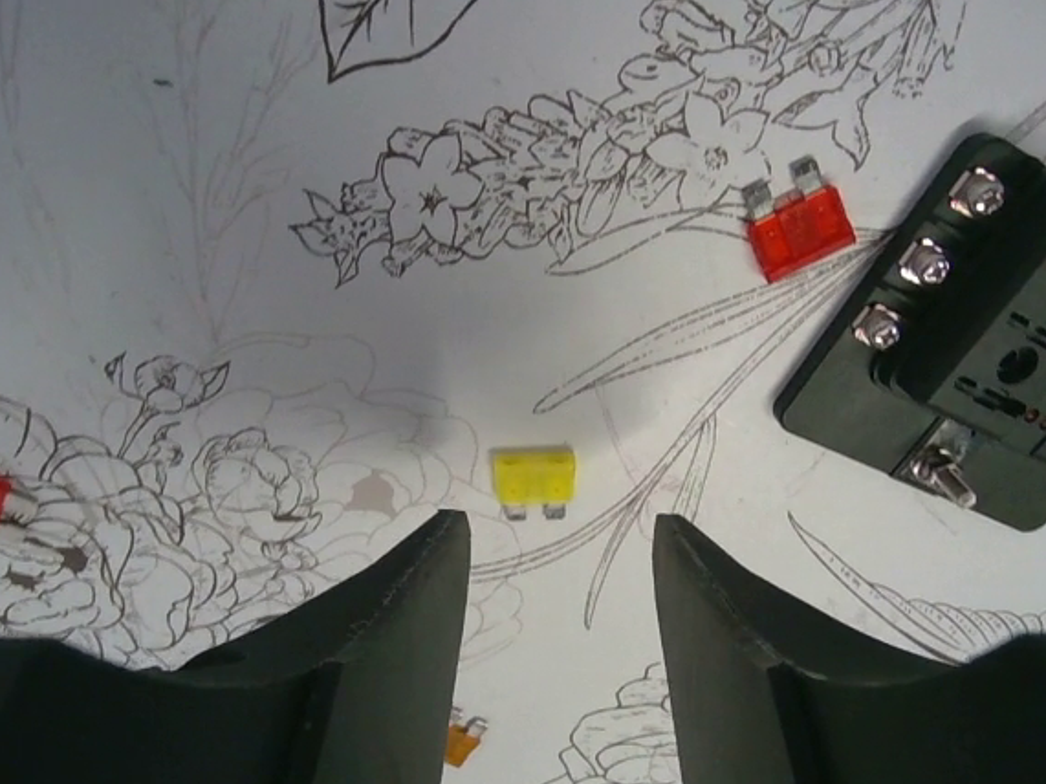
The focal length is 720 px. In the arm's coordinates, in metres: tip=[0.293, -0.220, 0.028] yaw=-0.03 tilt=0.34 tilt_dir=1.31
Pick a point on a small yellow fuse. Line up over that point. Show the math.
Small yellow fuse: at (535, 475)
Where the gripper would land: (532, 469)
Error right in the picture ≈ 0.000 m
Error up in the picture ≈ -0.002 m
Picture right, in the arm's axes = (cos(yaw), sin(yaw)) = (cos(-0.03), sin(-0.03)) = (1.000, -0.030)
Picture up, in the arm's axes = (-sin(yaw), cos(yaw)) = (0.030, 1.000)
Move = error right × picture right + error up × picture up = 0.000 × (1.000, -0.030) + (-0.002) × (0.030, 1.000) = (0.000, -0.002) m
Target = tip + move = (0.293, -0.220) + (0.000, -0.002) = (0.293, -0.222) m
Length of the move = √(0.000² + (-0.002)²) = 0.002 m
Lined up before moving (within 0.02 m)? 0.002 < 0.02, so yes
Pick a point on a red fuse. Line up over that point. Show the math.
Red fuse: at (799, 228)
Where the gripper would land: (532, 469)
Error right in the picture ≈ 0.054 m
Error up in the picture ≈ 0.056 m
Picture right, in the arm's axes = (cos(yaw), sin(yaw)) = (cos(-0.03), sin(-0.03)) = (1.000, -0.030)
Picture up, in the arm's axes = (-sin(yaw), cos(yaw)) = (0.030, 1.000)
Move = error right × picture right + error up × picture up = 0.054 × (1.000, -0.030) + 0.056 × (0.030, 1.000) = (0.056, 0.054) m
Target = tip + move = (0.293, -0.220) + (0.056, 0.054) = (0.349, -0.166) m
Length of the move = √(0.056² + 0.054²) = 0.078 m
Lined up before moving (within 0.02 m)? 0.078 ≥ 0.02, so no
